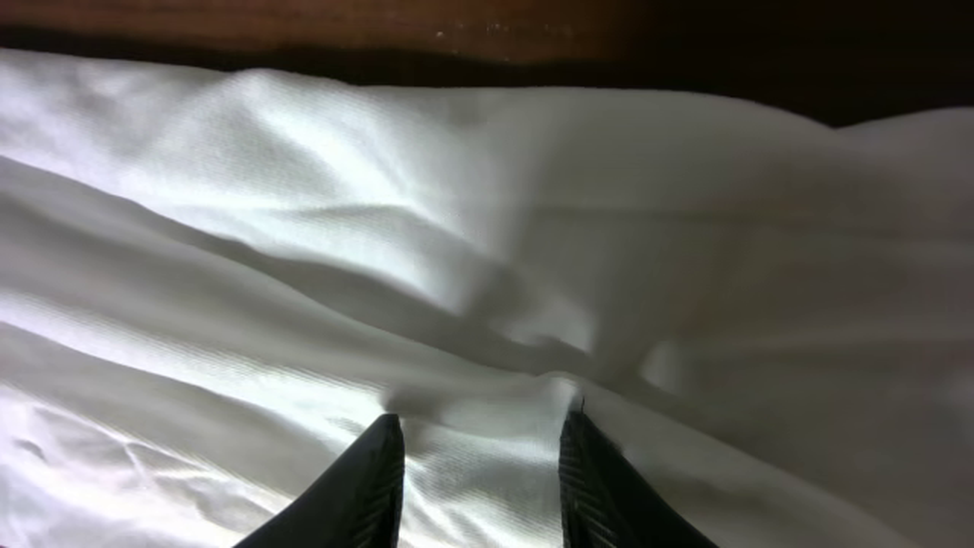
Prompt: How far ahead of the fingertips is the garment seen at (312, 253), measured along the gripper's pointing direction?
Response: 2.2 centimeters

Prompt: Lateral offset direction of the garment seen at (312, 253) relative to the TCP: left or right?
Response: left

